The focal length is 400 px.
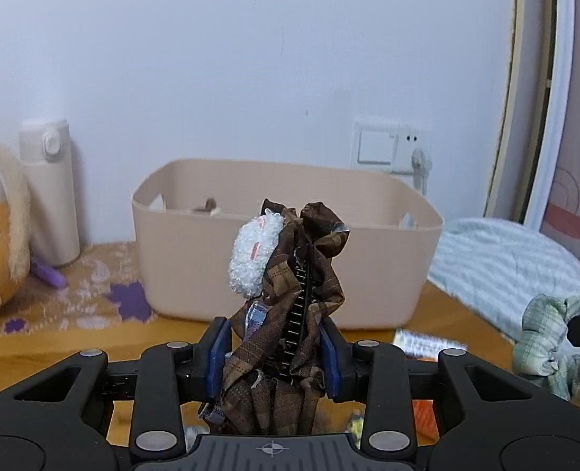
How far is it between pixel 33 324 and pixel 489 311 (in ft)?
1.733

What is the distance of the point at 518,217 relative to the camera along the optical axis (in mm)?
841

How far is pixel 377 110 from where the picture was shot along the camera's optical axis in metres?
0.611

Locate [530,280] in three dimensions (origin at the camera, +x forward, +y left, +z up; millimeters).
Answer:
(476, -336, -63)

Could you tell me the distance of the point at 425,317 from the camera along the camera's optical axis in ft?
1.363

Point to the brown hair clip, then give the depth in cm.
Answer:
(296, 304), 13.4 cm

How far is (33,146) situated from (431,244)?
0.424 meters

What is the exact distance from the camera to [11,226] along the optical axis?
306 millimetres

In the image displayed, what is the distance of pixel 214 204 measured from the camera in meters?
0.506

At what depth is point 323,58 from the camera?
53.9 centimetres

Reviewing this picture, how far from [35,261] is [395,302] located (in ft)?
1.337

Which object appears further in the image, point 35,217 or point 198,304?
point 35,217

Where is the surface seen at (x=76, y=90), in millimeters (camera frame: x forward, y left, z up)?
(418, 264, 182)

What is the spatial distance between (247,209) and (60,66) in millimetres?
310

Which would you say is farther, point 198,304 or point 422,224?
point 422,224

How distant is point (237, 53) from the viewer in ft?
1.595

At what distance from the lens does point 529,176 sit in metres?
0.796

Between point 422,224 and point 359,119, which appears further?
point 359,119
